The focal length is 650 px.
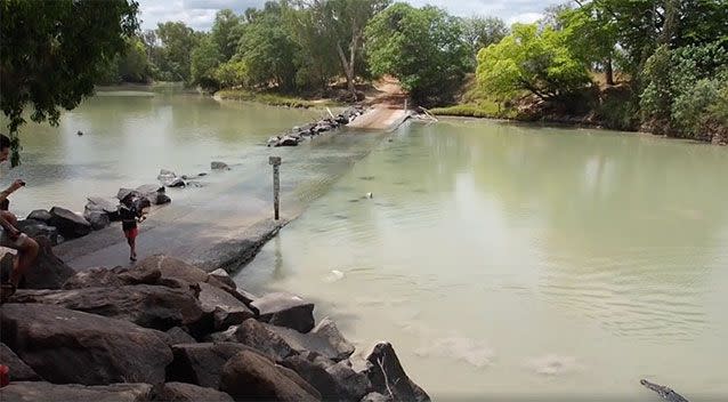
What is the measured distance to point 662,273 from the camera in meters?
11.5

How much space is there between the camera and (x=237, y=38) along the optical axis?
247 feet

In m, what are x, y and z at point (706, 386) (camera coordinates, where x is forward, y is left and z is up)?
(7.50, -3.96, -2.14)

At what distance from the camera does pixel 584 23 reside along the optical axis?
118 feet

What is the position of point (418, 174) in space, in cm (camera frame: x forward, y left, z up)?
(2180, -182, 90)

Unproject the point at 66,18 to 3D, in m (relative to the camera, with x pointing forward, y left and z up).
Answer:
(10.30, 4.71, 2.89)

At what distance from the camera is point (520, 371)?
7762mm

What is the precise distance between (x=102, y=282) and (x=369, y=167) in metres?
16.6

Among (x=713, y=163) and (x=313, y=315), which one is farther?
(x=713, y=163)

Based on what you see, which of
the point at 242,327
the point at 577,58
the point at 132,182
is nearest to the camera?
the point at 242,327

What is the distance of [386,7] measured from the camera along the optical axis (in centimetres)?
5622

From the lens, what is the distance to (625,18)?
118 feet

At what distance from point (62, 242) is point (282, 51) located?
2015 inches

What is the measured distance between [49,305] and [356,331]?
13.9ft

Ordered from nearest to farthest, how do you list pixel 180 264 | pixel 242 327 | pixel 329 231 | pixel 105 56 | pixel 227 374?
pixel 227 374 < pixel 242 327 < pixel 180 264 < pixel 105 56 < pixel 329 231

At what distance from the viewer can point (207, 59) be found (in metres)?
74.2

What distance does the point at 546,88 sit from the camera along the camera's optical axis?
4053 centimetres

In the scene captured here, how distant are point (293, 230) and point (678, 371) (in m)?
8.26

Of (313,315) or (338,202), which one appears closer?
(313,315)

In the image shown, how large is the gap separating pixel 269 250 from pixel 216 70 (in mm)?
63247

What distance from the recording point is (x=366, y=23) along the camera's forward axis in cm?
5472

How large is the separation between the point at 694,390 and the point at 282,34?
188 feet

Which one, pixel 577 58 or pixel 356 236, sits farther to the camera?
pixel 577 58
